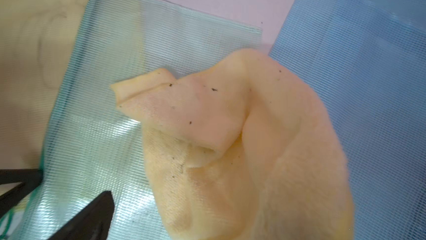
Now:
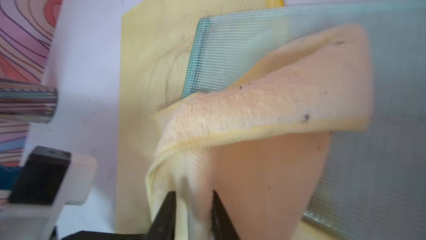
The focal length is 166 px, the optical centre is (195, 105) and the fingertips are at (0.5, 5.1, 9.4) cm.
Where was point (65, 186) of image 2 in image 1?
out of view
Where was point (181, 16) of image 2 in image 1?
out of view
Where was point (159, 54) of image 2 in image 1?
[30, 12]
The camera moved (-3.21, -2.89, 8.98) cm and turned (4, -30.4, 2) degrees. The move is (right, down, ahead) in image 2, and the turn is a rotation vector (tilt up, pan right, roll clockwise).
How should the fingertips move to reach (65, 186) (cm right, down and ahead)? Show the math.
In image 1: out of view, so can't triangulate
Estimated depth ≈ 12.7 cm
Right of the camera ≈ -10.0 cm
Down from the camera ≈ 5.8 cm
Offset = (right, down, depth) - fingertips = (-10.0, 5.8, 12.7) - (0.5, 5.1, 9.4) = (-10.5, 0.7, 3.3) cm
If I closed now, would that point be between the fingertips? no
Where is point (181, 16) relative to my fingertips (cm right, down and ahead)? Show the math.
In image 1: out of view, so can't triangulate
Estimated depth ≈ 22.2 cm
Right of the camera ≈ -1.8 cm
Down from the camera ≈ -11.1 cm
Offset = (right, down, depth) - fingertips = (-1.8, -11.1, 22.2) - (0.5, 5.1, 9.4) = (-2.3, -16.2, 12.8) cm
If I closed now, would that point be between the fingertips? no
